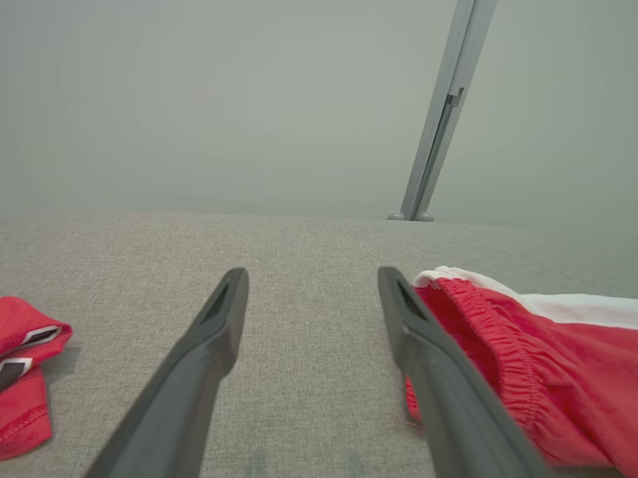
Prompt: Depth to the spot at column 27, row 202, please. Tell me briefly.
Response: The spot at column 27, row 202 sits about 628mm away.

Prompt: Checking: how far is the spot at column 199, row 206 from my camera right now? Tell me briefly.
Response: I'd estimate 674mm.

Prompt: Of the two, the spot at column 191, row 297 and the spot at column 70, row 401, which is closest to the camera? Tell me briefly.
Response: It's the spot at column 70, row 401.

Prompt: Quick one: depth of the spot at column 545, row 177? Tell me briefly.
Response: Depth: 735mm.

